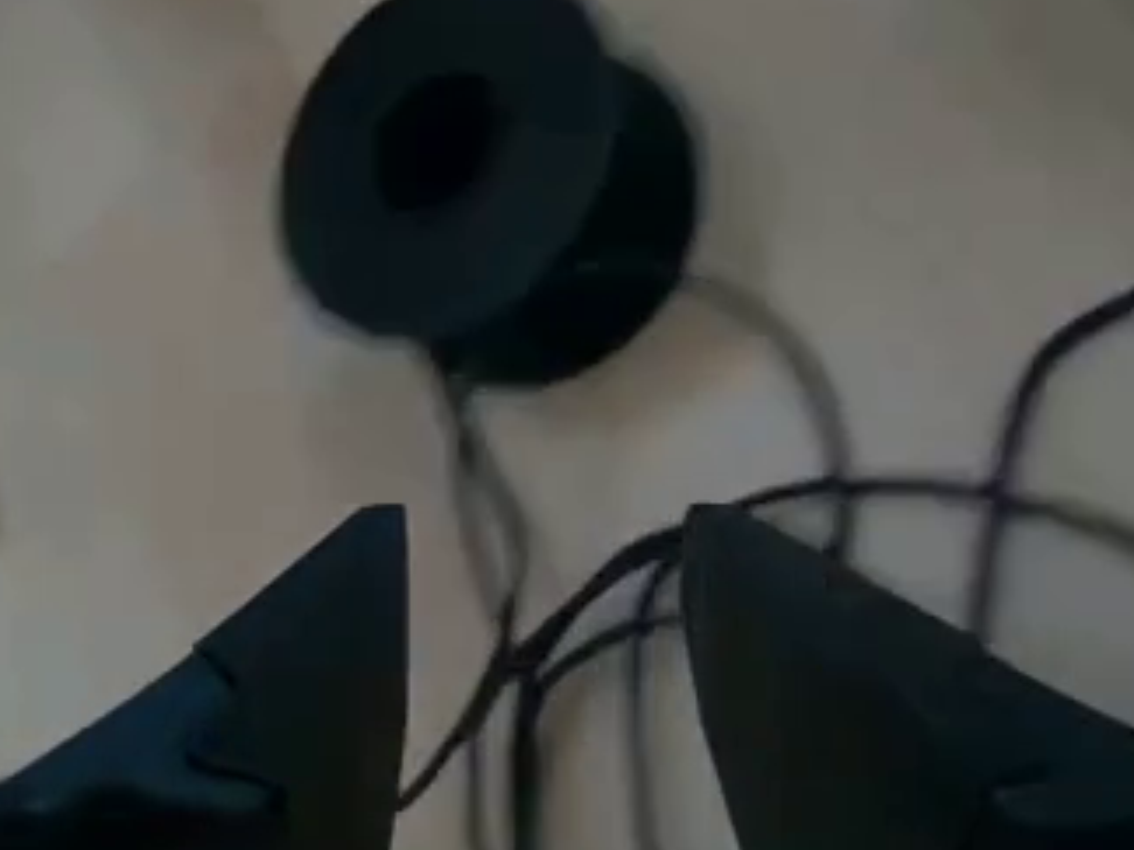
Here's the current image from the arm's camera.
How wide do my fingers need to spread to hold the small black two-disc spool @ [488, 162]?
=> 7.3 centimetres
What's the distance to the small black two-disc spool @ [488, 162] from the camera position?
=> 18.0 centimetres
